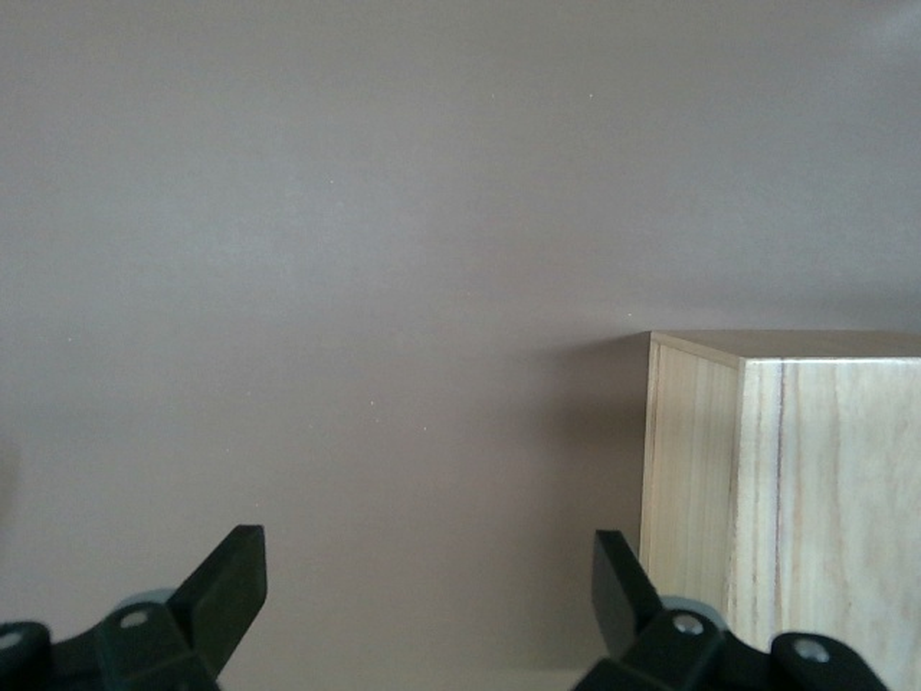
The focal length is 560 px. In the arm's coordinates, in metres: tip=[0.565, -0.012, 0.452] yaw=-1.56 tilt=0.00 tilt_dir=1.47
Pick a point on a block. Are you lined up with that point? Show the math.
Block: at (782, 474)
Where the gripper would land: (458, 371)
Offset right in the image ≈ 0.246 m
Offset up in the image ≈ -0.056 m
Image right, in the arm's axes = (cos(yaw), sin(yaw)) = (cos(-1.56), sin(-1.56)) = (0.011, -1.000)
Image up, in the arm's axes = (-sin(yaw), cos(yaw)) = (1.000, 0.011)
Move = offset right × image right + offset up × image up = 0.246 × (0.011, -1.000) + (-0.056) × (1.000, 0.011) = (-0.053, -0.247) m
Goal = tip + move = (0.565, -0.012) + (-0.053, -0.247) = (0.512, -0.259) m
Length of the move = √((-0.053)² + (-0.247)²) = 0.253 m
Lined up (within 0.02 m)? 0.253 ≥ 0.02, so no
